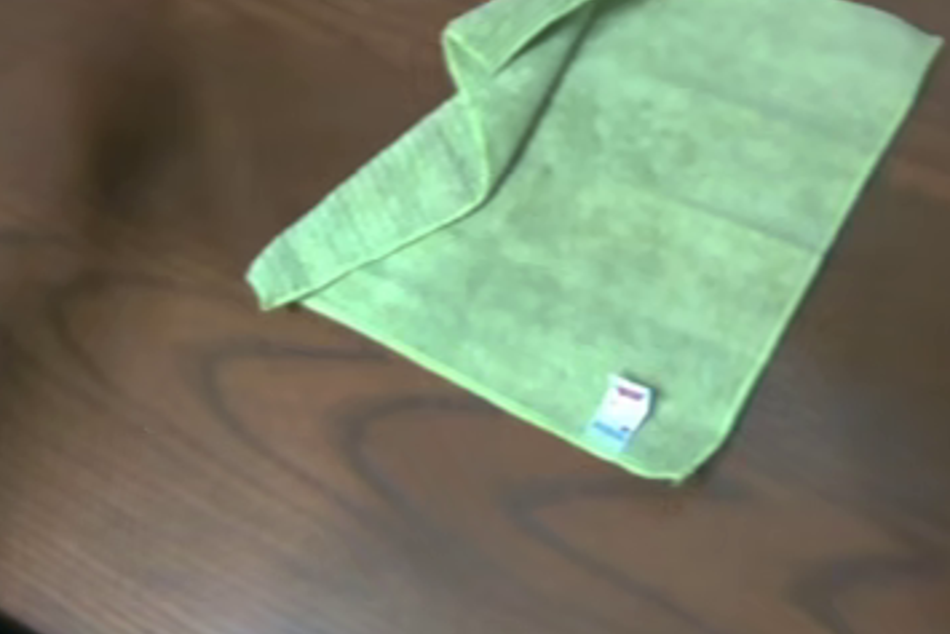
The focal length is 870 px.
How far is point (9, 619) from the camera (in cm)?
44.3
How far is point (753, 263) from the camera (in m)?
0.438
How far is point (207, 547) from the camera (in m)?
0.438
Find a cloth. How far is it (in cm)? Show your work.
Pixel: (576, 239)
Edges: (457, 94), (804, 285)
Span in pixels = √((804 − 457)² + (285 − 94)²) = 396 px
True span ≈ 21.9 cm
Distance from the camera = focal length × true span ÷ span in pixels = 870 × 21.9 ÷ 396 = 48.1 cm
